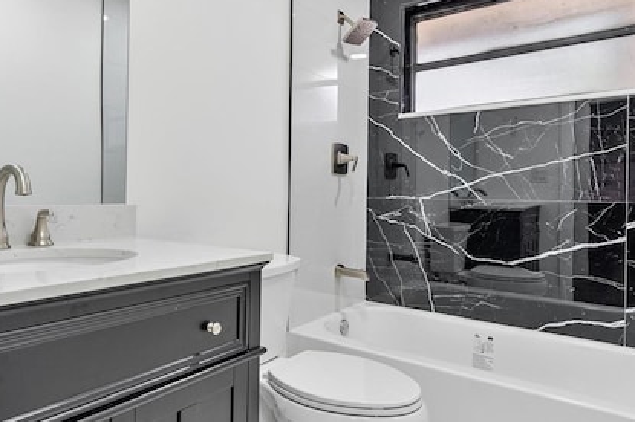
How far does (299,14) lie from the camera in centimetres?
228

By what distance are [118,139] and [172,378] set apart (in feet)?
2.70

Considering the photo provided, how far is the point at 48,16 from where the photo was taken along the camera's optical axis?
1239 millimetres

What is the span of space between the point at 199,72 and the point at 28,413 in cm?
132

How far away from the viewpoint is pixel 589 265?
2371 millimetres

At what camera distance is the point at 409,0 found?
2833mm

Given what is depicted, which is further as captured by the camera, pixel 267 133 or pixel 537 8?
pixel 537 8

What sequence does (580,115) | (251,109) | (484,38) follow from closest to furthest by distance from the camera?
(251,109), (580,115), (484,38)

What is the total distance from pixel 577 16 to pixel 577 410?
191cm

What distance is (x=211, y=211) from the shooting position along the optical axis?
5.87ft

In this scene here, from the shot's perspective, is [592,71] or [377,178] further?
[377,178]

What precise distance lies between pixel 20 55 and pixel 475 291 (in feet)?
7.59

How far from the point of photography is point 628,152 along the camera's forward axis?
7.42 feet

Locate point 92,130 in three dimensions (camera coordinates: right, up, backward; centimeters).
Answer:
(-67, 24, -136)

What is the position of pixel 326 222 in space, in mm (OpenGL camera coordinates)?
(40, -58, -2565)

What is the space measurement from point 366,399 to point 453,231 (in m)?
1.45

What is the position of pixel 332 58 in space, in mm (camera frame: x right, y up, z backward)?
(75, 816, -2558)

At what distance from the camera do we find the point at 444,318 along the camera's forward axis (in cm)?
259

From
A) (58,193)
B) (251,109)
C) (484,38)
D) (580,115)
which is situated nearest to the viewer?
(58,193)

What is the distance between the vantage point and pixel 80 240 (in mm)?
1287

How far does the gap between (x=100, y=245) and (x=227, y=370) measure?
1.64 feet

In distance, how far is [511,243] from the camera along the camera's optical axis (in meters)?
2.55
